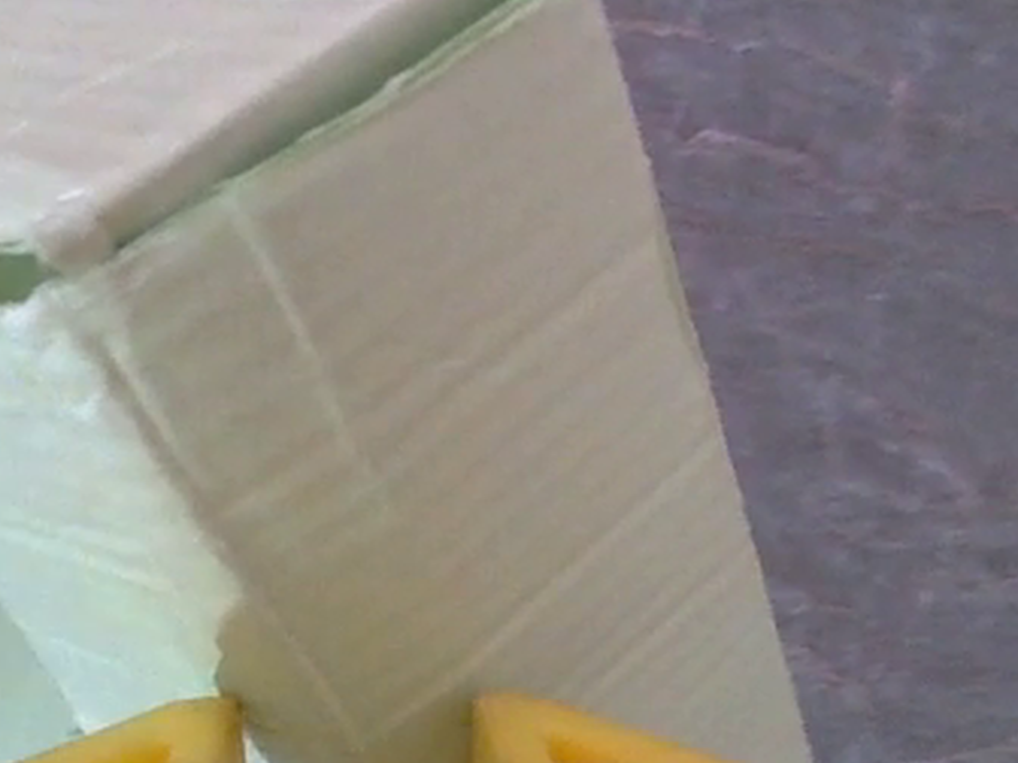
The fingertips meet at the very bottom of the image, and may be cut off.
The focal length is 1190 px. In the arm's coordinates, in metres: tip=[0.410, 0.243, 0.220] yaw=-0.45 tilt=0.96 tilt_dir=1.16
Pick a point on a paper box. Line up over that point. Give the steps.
Paper box: at (222, 267)
Going straight down, the gripper lands at: (356, 747)
Error right in the image ≈ -0.006 m
Error up in the image ≈ 0.022 m
Image right, in the arm's axes = (cos(yaw), sin(yaw)) = (cos(-0.45), sin(-0.45)) = (0.900, -0.435)
Image up, in the arm's axes = (-sin(yaw), cos(yaw)) = (0.435, 0.900)
Move = error right * image right + error up * image up = -0.006 * (0.900, -0.435) + 0.022 * (0.435, 0.900) = (0.004, 0.022) m
Target = tip + move = (0.410, 0.243) + (0.004, 0.022) = (0.414, 0.265) m
Distance to move = sqrt(0.004^2 + 0.022^2) = 0.022 m
Already lined up (within 0.02 m)? 0.022 >= 0.02, so no
